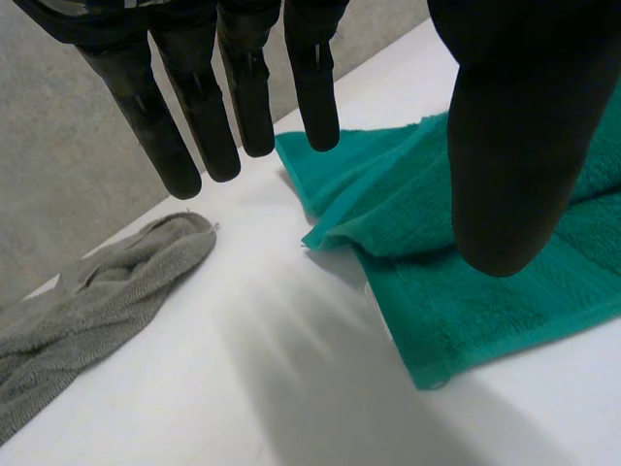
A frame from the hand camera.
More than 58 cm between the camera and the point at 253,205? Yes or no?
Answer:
no
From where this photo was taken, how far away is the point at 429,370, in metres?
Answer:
0.178 m
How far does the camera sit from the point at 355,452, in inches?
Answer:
6.6 in
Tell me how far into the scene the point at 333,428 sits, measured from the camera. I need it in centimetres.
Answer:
18.3 cm
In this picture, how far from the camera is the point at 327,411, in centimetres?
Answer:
19.1 cm
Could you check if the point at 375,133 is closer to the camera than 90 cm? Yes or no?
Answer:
yes
